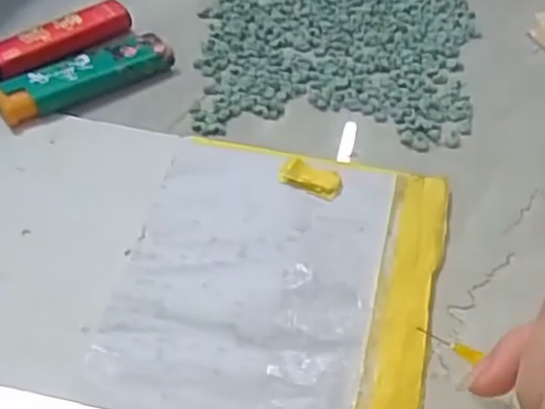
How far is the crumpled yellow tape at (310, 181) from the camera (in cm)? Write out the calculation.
Edge pixels: (280, 167), (341, 189)
Physical size ≈ 2.6 cm
Size in the image = √((341 - 280)² + (189 - 167)²) = 65 px
Focal length ≈ 740 px
Distance from the camera = focal length · physical size / size in the image = 740 · 2.6 / 65 = 29.6 cm
